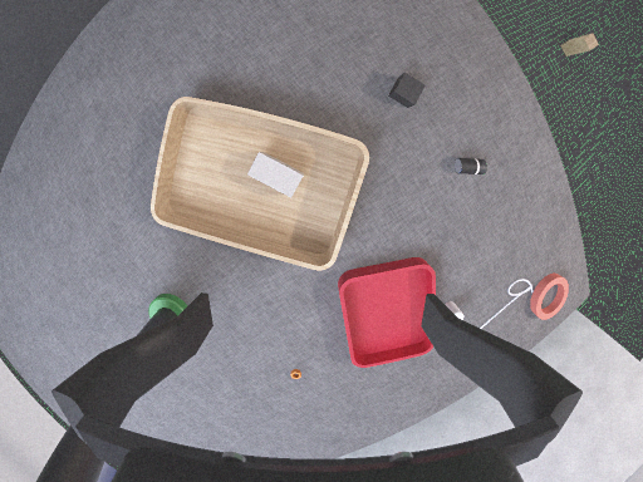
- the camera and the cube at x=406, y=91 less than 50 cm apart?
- Yes
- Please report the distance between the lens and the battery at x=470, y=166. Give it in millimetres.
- 404 mm
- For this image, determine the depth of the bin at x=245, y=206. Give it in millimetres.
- 440 mm
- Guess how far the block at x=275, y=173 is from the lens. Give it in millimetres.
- 389 mm
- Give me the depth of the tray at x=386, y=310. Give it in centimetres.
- 50 cm
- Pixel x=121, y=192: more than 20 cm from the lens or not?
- Yes
